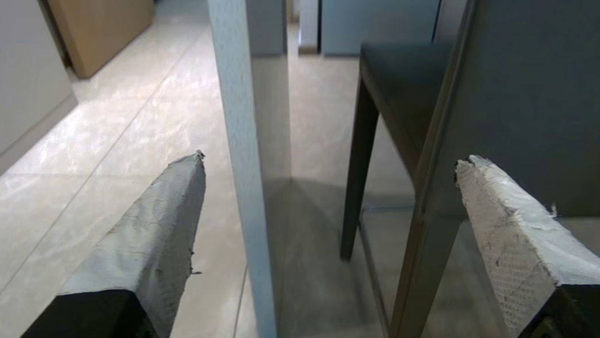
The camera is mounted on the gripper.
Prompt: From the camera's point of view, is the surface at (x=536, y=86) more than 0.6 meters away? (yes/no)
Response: no

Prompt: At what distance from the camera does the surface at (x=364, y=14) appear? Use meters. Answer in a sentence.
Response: It's 2.04 meters away.

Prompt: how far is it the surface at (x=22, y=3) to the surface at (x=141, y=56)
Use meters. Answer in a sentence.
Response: They're about 0.84 meters apart.

